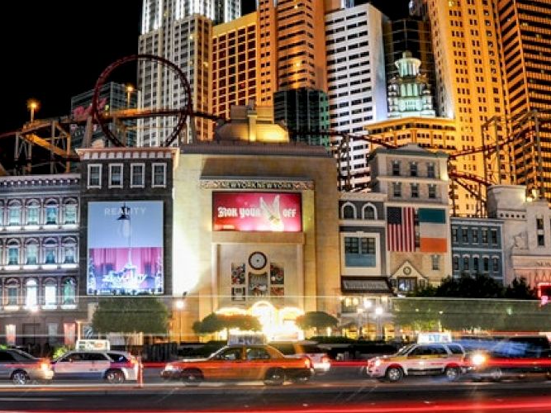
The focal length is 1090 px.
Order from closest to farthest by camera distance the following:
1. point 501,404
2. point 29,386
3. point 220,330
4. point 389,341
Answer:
1. point 501,404
2. point 29,386
3. point 389,341
4. point 220,330

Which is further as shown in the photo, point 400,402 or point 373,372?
point 373,372

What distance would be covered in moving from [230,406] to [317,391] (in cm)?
555

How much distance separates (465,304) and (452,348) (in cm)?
4309

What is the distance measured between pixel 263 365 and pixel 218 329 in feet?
133

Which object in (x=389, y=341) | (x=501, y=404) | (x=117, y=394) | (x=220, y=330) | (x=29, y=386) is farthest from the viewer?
(x=220, y=330)

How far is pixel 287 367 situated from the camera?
34131 millimetres

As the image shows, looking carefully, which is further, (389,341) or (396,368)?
(389,341)

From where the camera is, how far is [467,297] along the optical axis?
78.8 m

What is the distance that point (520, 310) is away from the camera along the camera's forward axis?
257 ft

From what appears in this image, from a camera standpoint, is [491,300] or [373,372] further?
[491,300]

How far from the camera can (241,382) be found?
3390 cm

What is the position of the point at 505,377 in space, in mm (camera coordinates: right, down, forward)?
(6975, 5163, 32985)

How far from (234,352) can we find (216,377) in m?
1.10

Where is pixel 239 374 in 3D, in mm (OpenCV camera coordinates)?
(-1133, 5242, 33896)

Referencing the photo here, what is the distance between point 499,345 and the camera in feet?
121

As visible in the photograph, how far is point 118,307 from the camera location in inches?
3012

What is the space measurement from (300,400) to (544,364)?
1398cm

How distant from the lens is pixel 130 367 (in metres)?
38.4

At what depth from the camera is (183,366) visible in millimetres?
34657

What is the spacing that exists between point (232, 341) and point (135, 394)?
1861 inches

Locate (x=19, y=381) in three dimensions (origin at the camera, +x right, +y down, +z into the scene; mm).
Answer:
(-8825, 6021, 37374)

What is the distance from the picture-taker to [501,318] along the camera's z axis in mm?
77243
